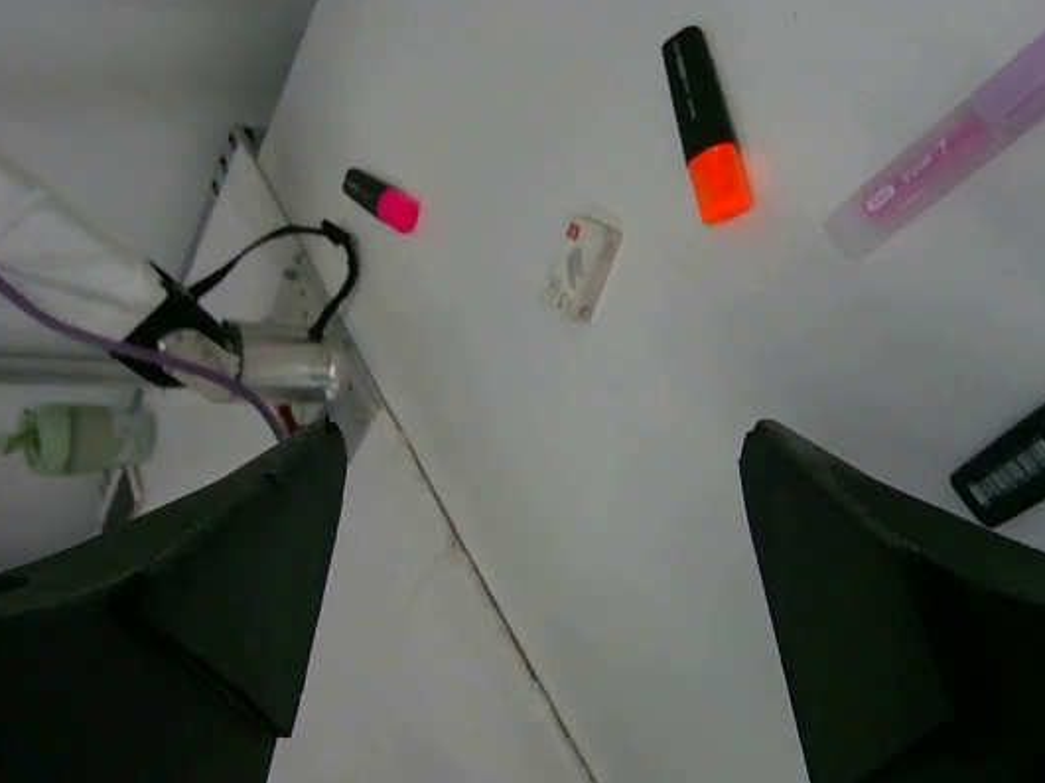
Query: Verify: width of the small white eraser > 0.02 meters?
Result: Yes
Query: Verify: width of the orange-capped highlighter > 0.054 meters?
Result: No
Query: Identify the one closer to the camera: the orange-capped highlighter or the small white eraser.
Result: The orange-capped highlighter
